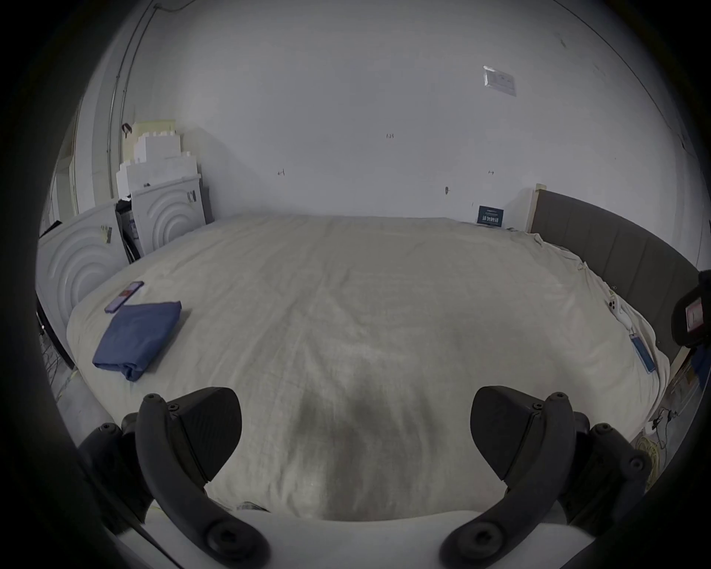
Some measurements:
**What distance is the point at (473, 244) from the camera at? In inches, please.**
28

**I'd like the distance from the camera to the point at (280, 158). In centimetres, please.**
105

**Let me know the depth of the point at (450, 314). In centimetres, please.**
37

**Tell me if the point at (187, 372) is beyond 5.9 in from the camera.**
Yes.

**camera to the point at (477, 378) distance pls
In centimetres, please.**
25

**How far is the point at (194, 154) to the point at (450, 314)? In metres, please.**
1.83

